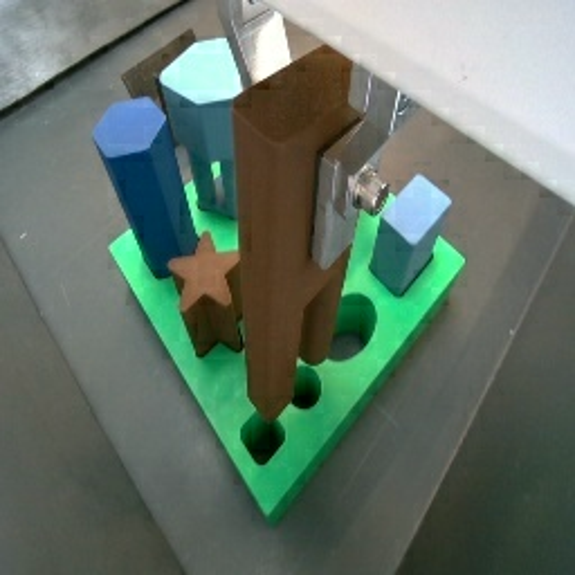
> Farther one, the spot at [131, 513] or the spot at [106, 297]?
[a] the spot at [106, 297] [b] the spot at [131, 513]
[a]
> Estimate the distance from the camera to the spot at [207, 183].
[a] 32.2 cm [b] 20.9 cm [c] 13.6 cm [d] 49.6 cm
[a]
> So how far away from us is the spot at [216, 488] in this picture?
[a] 28.2 cm [b] 110.7 cm [c] 55.9 cm [d] 219.4 cm
[a]
> Which one's further back, the spot at [524, 457] or the spot at [400, 463]?
[a] the spot at [524, 457] [b] the spot at [400, 463]
[b]
> how far between the spot at [524, 457] and the spot at [131, 513]
[a] 6.6 cm [b] 27.4 cm [c] 13.5 cm
[b]
> So is the spot at [479, 493] further from the camera than 10 cm, would you say?
[a] No [b] Yes
[b]
